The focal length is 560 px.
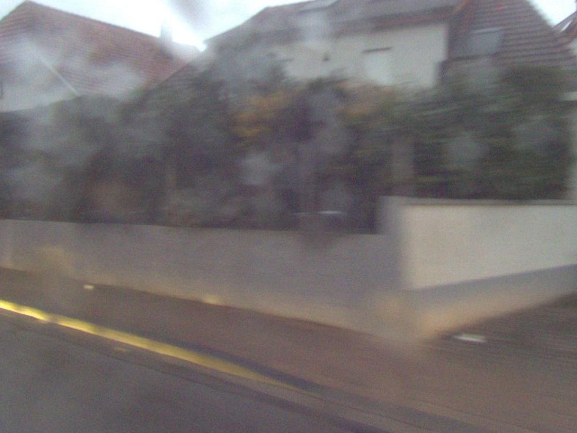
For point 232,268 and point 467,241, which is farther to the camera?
point 232,268

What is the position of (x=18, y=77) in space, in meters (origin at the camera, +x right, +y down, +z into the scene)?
(-11.57, -5.78, 23.96)

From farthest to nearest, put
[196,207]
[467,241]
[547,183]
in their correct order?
[196,207] > [547,183] > [467,241]

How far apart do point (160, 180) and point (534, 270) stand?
5.24 m

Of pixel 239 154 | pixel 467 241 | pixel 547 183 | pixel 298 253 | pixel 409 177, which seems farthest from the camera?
pixel 239 154

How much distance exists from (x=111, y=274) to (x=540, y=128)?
652cm

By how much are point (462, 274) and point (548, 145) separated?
7.50 feet

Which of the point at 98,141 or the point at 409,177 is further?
the point at 98,141

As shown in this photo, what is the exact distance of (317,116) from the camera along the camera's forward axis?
266 inches

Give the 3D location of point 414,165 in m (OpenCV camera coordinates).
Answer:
(1.27, -0.50, 5.57)

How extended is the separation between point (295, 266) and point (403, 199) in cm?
159

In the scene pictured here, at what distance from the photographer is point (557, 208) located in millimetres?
7249

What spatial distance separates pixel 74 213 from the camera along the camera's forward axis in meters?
9.74

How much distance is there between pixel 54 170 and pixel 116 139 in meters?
2.13

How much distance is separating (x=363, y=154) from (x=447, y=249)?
128 cm

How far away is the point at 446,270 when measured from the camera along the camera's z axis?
567 centimetres

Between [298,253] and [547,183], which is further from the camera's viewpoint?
[547,183]

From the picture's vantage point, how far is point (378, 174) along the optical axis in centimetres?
610

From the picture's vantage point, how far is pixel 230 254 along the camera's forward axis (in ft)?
23.2

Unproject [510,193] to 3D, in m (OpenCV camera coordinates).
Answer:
(2.56, -0.26, 6.40)

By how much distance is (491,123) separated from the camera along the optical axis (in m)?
6.04

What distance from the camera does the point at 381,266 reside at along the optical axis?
554 centimetres

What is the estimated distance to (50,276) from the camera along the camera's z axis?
10.2 meters
